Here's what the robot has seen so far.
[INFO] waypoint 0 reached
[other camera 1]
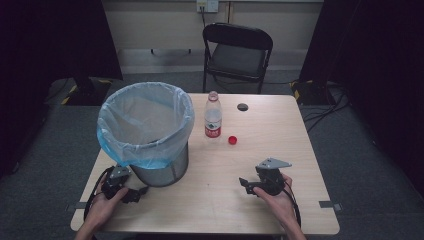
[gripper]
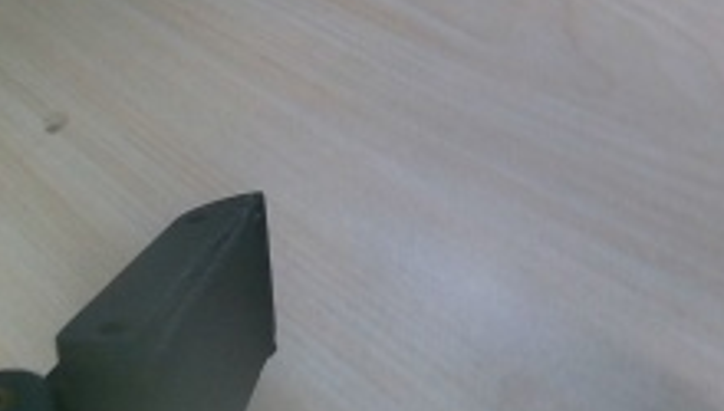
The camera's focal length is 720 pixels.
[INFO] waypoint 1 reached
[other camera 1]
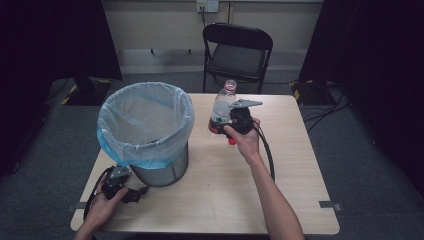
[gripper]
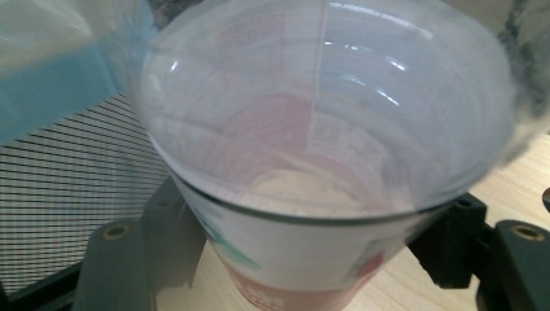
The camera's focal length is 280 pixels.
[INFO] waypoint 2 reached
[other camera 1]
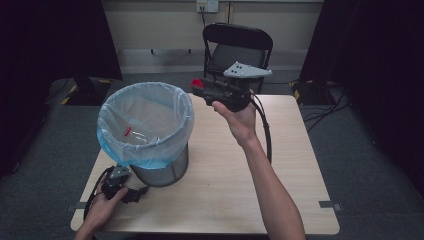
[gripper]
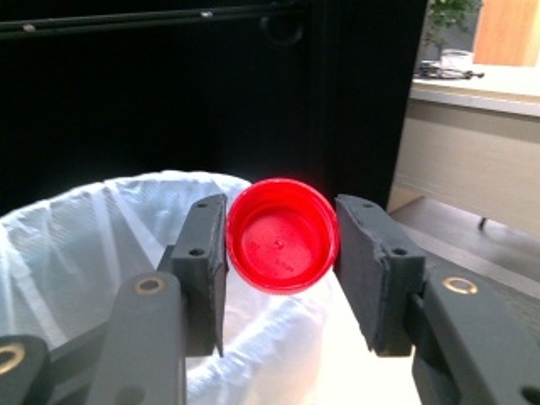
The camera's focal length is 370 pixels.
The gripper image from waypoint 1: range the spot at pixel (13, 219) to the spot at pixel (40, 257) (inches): 1.2
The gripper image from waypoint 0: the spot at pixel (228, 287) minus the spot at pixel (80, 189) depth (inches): -3.6
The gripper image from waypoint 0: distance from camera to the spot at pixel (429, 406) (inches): 5.3
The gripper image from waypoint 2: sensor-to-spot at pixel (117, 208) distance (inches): 12.7
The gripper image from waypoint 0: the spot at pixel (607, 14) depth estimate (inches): 6.9
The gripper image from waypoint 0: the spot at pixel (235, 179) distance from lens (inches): 6.7
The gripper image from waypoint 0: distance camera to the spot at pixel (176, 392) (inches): 2.9
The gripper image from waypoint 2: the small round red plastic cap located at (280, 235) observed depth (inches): 4.5
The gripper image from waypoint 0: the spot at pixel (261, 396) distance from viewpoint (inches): 5.6
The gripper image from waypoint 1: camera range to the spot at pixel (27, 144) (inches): 4.8
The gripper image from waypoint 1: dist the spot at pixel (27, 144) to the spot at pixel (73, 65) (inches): 1.9
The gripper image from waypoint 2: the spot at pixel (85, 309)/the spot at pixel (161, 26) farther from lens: spot at pixel (161, 26)
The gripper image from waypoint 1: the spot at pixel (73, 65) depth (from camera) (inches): 4.1
